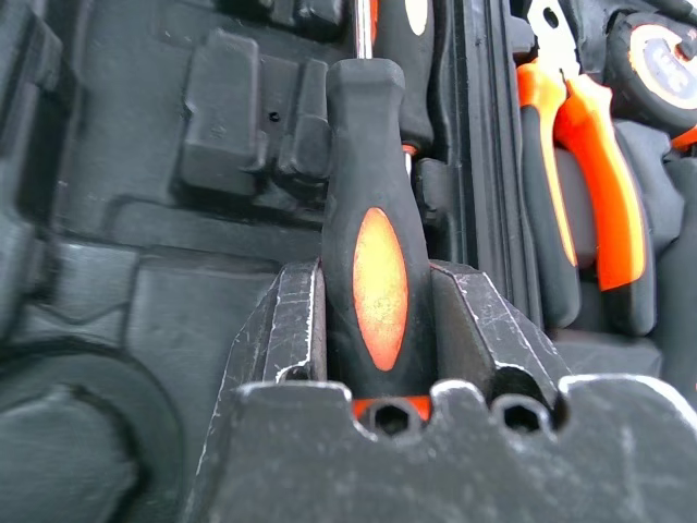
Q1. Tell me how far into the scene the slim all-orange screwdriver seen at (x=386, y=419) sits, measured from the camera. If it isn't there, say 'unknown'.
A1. unknown

Q2. Compare the depth of the spot at pixel (x=242, y=146) and the spot at pixel (x=355, y=340); which is closer to the camera?
A2. The spot at pixel (x=355, y=340) is closer.

Q3. Which one's further back, the spot at pixel (x=452, y=61) or the spot at pixel (x=268, y=149)?
A3. That's the spot at pixel (x=452, y=61).

Q4. Give me the range from the camera to the screwdriver seen at (x=365, y=263). If it isn't there, say 'unknown'.
A4. That's 8.5 cm.

